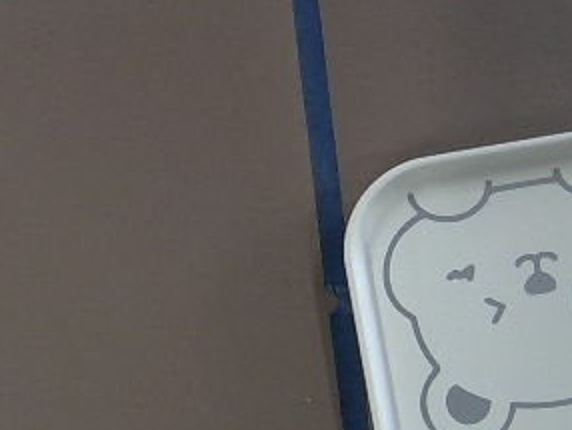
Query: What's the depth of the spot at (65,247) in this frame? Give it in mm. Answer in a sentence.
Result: The spot at (65,247) has a depth from the camera of 351mm.
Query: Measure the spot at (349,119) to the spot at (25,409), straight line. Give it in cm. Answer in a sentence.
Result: The spot at (25,409) lies at a distance from the spot at (349,119) of about 16.7cm.
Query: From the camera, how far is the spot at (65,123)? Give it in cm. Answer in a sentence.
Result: Relative to the camera, the spot at (65,123) sits at a depth of 35.4cm.
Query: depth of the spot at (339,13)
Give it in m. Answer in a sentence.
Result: Seen from the camera, the spot at (339,13) lies at a depth of 0.366m.
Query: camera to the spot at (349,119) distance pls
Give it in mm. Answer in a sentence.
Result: The spot at (349,119) sits 363mm from the camera.
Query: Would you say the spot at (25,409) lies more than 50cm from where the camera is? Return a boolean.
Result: false
